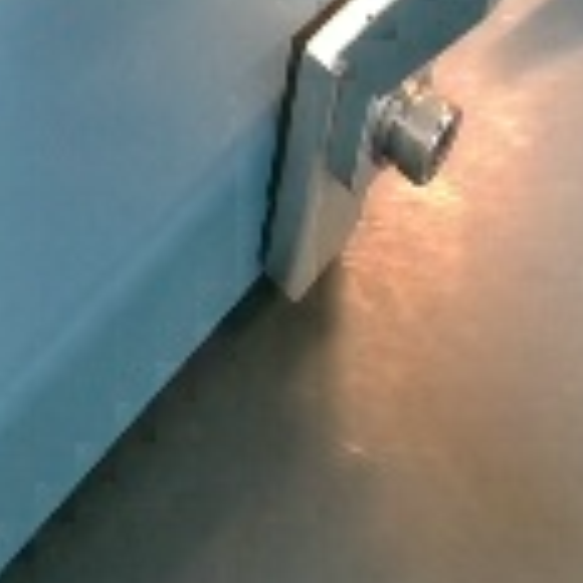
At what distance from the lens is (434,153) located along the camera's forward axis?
111mm

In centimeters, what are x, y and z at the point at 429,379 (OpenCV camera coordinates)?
(2.3, 1.1, 14.4)

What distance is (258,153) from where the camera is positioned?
0.12 meters

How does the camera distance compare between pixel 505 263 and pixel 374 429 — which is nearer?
pixel 374 429

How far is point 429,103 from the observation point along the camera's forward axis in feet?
0.37

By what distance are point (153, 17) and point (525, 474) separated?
0.267ft

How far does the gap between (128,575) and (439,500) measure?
0.05m

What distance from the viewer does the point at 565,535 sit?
132 mm

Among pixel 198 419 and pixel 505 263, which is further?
pixel 505 263

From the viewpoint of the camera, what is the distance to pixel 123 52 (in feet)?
0.38

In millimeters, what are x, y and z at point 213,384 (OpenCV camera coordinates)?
(-14, 12, 138)

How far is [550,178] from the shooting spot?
172 mm

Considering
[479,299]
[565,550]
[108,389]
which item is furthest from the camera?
[479,299]

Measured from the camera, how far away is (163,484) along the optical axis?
12.7cm

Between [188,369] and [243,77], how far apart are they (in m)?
0.04

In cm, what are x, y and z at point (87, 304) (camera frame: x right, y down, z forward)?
(-2.6, 0.1, 9.7)

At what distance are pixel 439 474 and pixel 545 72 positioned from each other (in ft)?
0.29

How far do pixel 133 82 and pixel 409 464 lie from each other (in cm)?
6.4

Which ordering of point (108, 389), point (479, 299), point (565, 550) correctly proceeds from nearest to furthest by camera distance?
point (108, 389) → point (565, 550) → point (479, 299)

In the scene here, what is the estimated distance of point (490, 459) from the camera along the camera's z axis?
13.7cm

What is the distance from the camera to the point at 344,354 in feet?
0.47

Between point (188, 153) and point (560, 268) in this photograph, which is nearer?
point (188, 153)
